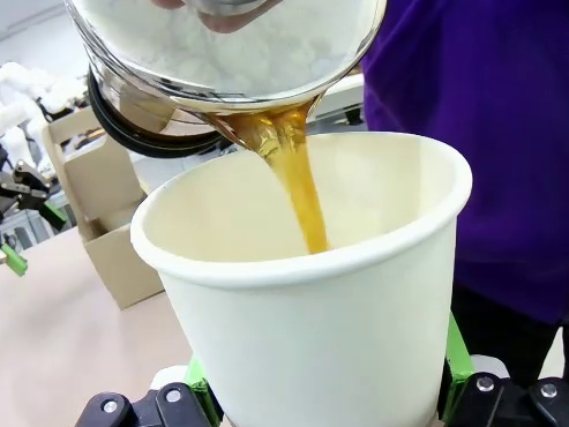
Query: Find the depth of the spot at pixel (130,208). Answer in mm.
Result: Roughly 527 mm.
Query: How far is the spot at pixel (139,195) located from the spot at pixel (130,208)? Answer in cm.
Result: Roughly 2.0 cm.
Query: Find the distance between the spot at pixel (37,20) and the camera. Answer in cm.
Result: Roughly 484.3 cm.
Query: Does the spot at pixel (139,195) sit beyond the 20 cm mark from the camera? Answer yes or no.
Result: Yes.
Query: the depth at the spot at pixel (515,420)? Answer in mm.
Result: Roughly 78 mm.
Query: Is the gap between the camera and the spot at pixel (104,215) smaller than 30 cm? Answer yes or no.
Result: No.
